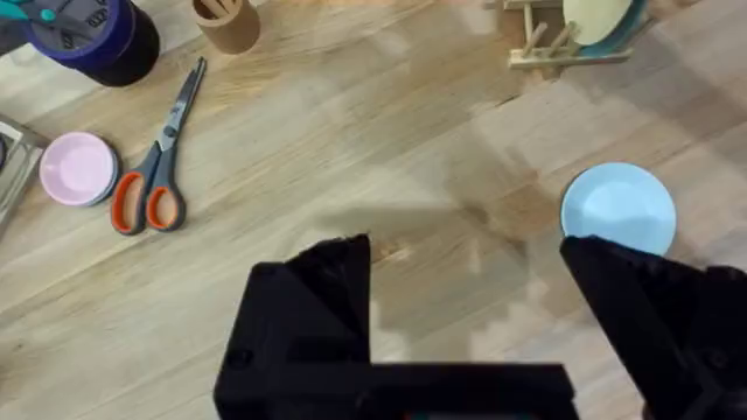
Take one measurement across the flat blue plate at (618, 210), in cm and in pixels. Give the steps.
Real span ≈ 11.3 cm
Opposite edges: (565, 193), (676, 215)
Span in the image = sqrt((676 - 565)^2 + (215 - 193)^2) = 113 px
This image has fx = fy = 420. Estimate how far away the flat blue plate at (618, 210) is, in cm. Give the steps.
Distance = focal length * real span / span in the image = 420 * 11.3 / 113 = 42.0 cm
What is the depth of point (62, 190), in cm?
45.9
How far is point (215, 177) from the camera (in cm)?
46.6
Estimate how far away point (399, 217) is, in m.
0.45
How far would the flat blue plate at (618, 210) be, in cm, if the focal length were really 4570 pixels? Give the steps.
Distance = focal length * real span / span in the image = 4570 * 11.3 / 113 = 457.0 cm
